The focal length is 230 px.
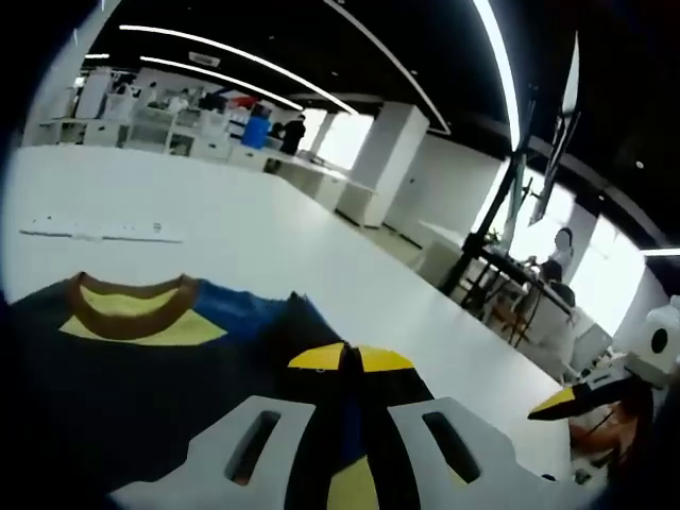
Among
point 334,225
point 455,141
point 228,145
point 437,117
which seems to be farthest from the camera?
point 455,141

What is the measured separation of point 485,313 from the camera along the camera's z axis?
1.527 meters

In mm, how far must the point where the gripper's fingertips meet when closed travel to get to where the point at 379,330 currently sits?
145

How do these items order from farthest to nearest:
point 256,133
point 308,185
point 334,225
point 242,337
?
1. point 308,185
2. point 256,133
3. point 334,225
4. point 242,337

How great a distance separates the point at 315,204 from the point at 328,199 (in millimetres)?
2380

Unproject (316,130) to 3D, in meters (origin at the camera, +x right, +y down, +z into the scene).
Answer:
(-0.944, -3.298, 5.595)

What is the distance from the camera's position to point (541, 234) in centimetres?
272.4

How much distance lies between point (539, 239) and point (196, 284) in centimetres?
414.1

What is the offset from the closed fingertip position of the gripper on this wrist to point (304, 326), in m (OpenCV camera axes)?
(-0.039, 0.020, 0.069)

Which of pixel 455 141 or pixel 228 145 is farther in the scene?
pixel 455 141

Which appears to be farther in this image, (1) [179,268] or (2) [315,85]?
(2) [315,85]

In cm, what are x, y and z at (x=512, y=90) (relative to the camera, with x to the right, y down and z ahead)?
(171.6, -167.1, 144.7)

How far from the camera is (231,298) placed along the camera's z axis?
190 mm

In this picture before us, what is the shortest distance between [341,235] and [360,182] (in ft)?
13.489

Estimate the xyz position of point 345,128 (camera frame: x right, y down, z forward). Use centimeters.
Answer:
(-10.9, -305.5, 511.7)

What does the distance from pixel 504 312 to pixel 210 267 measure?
186.4cm

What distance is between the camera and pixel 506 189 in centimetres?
51.8

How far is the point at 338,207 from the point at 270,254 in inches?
168.10

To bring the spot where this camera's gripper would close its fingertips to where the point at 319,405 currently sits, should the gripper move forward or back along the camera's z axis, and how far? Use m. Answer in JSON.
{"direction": "back", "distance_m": 0.061}

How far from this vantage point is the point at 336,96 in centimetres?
474.4

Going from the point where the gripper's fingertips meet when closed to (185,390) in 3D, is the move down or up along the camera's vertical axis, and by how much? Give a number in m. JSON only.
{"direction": "down", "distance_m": 0.038}

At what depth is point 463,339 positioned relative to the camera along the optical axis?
311 mm

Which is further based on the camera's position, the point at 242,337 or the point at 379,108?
the point at 379,108

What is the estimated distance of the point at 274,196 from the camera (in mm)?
594

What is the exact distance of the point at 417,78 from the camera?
2.679 meters

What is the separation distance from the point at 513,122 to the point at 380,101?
3.061 m

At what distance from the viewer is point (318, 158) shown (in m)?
4.338
